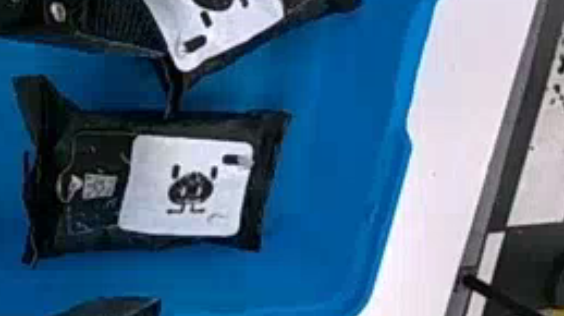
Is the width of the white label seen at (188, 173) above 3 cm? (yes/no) Yes.
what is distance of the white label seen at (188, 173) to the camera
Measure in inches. 9.9
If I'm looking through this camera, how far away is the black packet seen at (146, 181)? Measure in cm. 24.1
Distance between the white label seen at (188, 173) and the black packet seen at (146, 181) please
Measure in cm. 2.2
